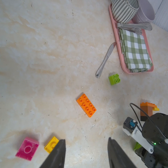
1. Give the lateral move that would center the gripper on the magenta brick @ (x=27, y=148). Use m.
Left by 0.12 m.
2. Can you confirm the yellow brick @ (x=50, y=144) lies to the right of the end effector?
No.
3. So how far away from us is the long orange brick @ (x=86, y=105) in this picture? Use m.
Around 0.28 m.
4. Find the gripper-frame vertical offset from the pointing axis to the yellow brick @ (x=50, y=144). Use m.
Down by 0.12 m.
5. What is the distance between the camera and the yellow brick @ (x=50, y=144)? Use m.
Around 0.22 m.
